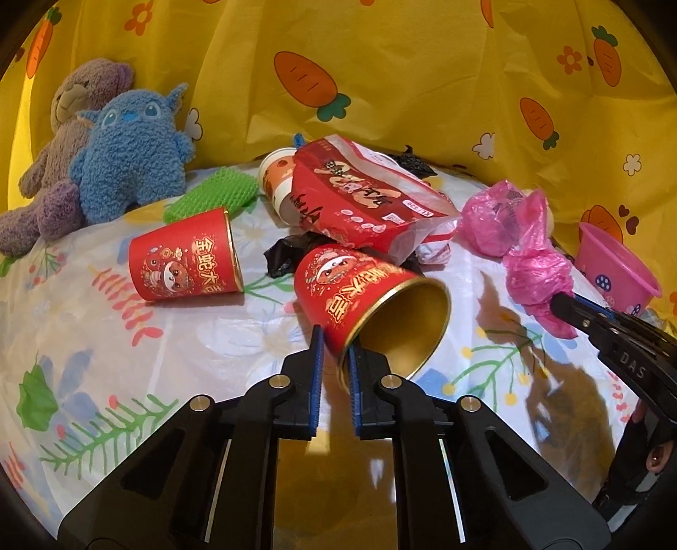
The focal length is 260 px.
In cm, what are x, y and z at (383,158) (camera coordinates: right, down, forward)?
(4.6, -10.8, 23.0)

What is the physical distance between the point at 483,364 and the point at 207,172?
17.22 inches

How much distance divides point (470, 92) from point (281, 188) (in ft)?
1.201

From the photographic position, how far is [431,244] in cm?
22.7

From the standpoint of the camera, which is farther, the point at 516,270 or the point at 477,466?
the point at 516,270

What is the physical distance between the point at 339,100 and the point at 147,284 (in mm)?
430

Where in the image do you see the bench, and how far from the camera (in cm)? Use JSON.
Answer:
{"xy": [191, 339], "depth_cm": 15.7}

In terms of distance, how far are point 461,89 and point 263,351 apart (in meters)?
0.472

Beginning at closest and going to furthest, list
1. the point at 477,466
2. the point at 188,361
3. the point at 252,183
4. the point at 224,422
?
the point at 477,466 → the point at 224,422 → the point at 188,361 → the point at 252,183

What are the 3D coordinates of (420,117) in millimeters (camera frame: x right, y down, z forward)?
(152, -270, 383)

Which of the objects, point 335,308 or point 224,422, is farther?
point 335,308

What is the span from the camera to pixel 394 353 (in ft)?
0.499

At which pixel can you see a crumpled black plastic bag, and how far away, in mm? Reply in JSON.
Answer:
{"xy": [288, 254], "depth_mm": 207}

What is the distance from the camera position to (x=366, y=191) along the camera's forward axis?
18.1 cm

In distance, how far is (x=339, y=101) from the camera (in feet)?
1.311

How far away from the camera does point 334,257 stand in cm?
15.2

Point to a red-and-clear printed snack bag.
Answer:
(372,199)

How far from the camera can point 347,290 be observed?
123 mm

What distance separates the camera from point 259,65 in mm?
287

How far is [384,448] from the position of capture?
118mm
